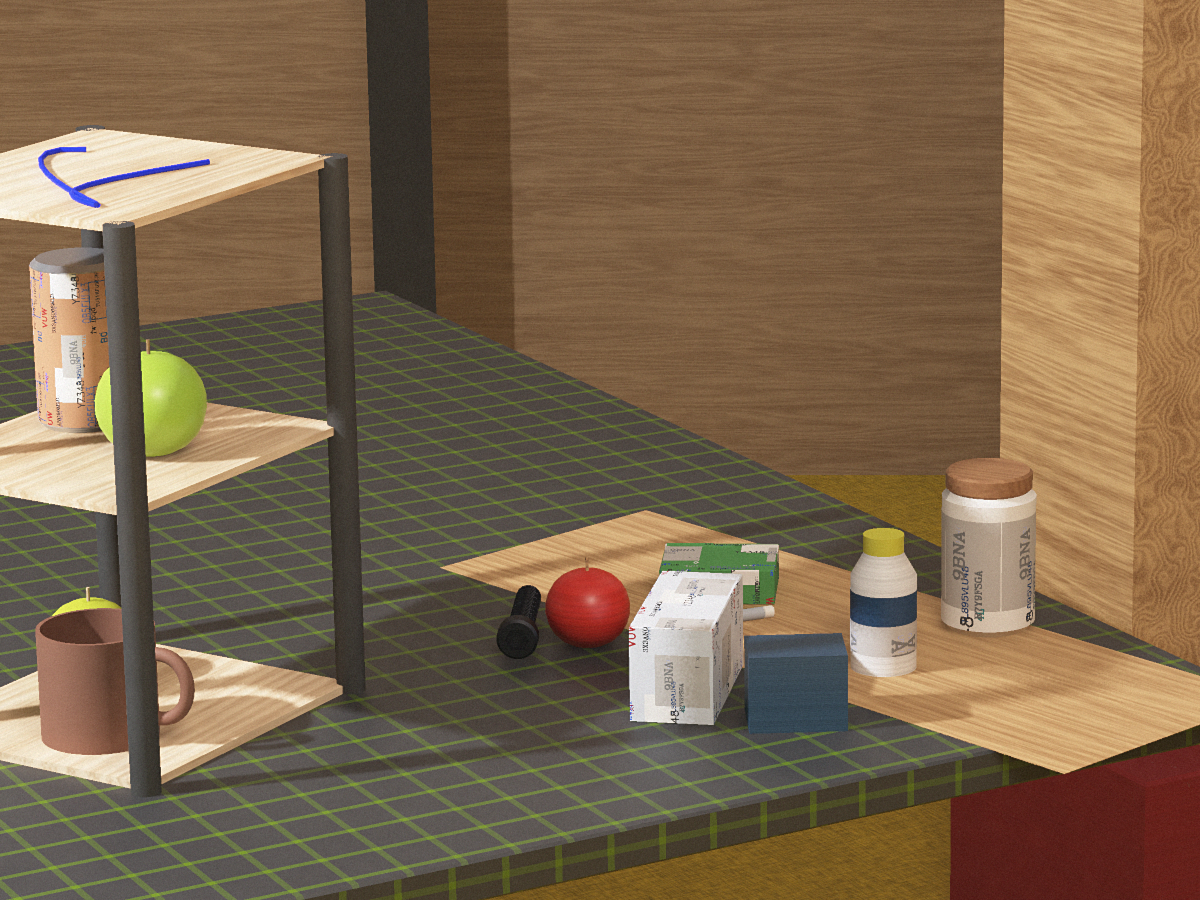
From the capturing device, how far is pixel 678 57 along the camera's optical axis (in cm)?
630.3

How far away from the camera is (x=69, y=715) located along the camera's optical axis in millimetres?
2931

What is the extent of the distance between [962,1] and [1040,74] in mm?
1867

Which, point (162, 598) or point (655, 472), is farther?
point (655, 472)

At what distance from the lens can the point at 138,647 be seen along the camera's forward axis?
284.2cm

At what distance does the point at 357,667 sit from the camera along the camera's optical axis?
3064 mm

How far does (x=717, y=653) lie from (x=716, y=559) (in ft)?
0.939

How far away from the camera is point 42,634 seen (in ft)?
9.717

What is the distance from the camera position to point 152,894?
8.861 feet

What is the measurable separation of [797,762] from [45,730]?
52.5cm

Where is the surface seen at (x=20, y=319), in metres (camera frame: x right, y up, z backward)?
(-0.887, 0.200, -6.473)

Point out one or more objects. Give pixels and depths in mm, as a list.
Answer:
- can (69, 336): 2987 mm
- bolt (521, 625): 3129 mm

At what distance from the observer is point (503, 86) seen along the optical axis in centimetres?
633.0

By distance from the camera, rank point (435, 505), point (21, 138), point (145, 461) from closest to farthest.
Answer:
1. point (145, 461)
2. point (435, 505)
3. point (21, 138)

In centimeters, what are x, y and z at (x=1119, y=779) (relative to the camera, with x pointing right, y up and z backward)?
(54.1, -34.3, -440.2)

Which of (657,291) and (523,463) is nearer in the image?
(523,463)

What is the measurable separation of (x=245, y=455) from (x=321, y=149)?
11.350ft

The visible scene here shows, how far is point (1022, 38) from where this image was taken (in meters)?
4.429
